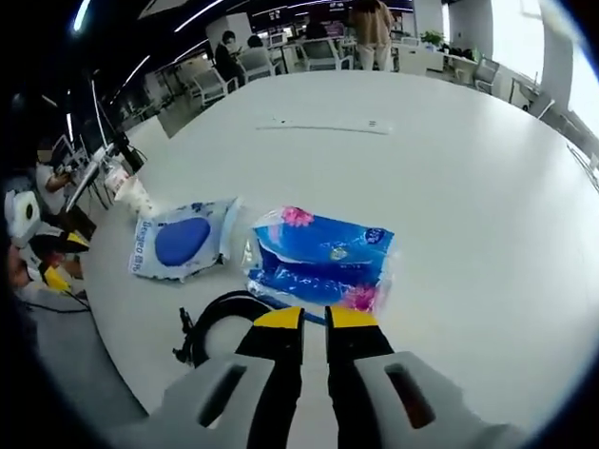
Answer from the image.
[request] is point (439, 270) nearer to camera compared to point (344, 161)
(yes/no)
[reply] yes
[request] Taking depth into account, what's the distance between point (408, 183) and point (239, 135)? Roughly is fine.
[reply] 0.38 m
[request] How far back from the lens is point (383, 58)? Roughly is fine.
[reply] 1.68 m
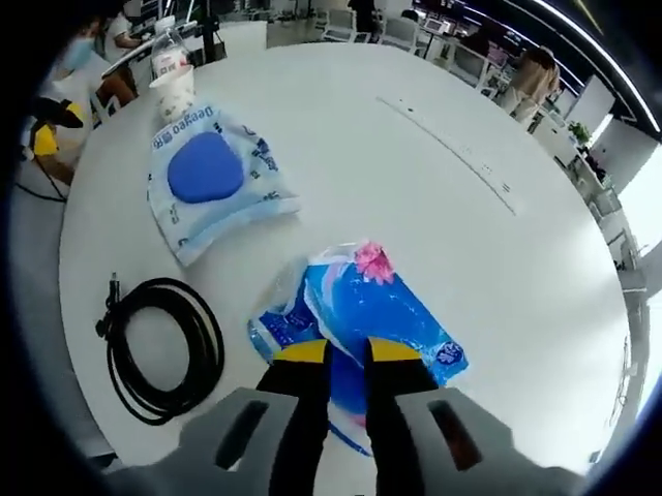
[request] is point (521, 261) nearer to camera compared to point (486, 391)
(yes/no)
[reply] no
[request] Taking depth into account, what's the distance between point (274, 97) and point (506, 363)? Roughly is fine.
[reply] 0.43 m
[request] How far back from the lens is point (412, 210)? Roughly is fine.
[reply] 0.20 m
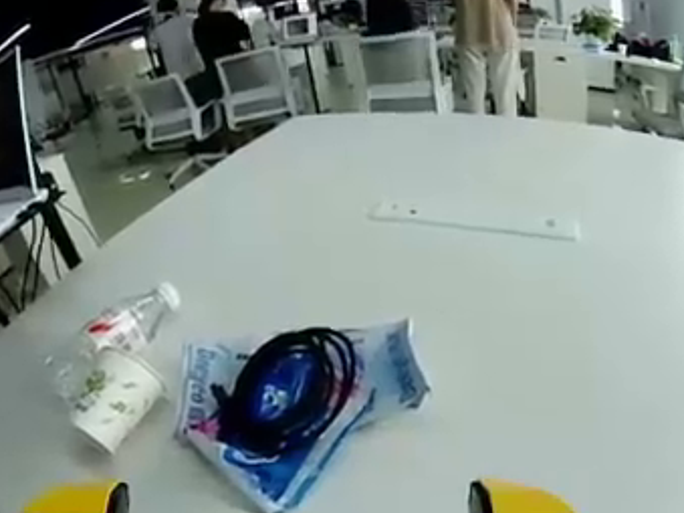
[request] is point (610, 33) nearer to camera compared to point (99, 53)
(yes/no)
[reply] yes
[request] Taking depth into account, what's the distance between point (471, 49) and point (99, 53)? Roughly is fine.
[reply] 4.73 m
[request] How far back from the lens is point (47, 104)? Roughly is fine.
[reply] 4.39 m
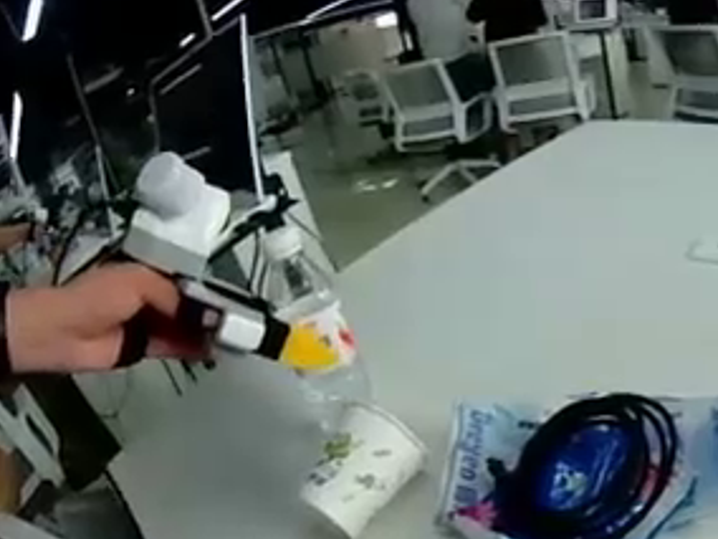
[request] is point (620, 284) nearer to camera compared to point (92, 431)
(yes/no)
[reply] yes
[request] Taking depth into account, what's the distance between point (377, 140) and point (269, 244)? Roughly is fine.
[reply] 4.77 m
[request] How far back from the lens is point (377, 140)? Roughly is fine.
[reply] 5.03 m
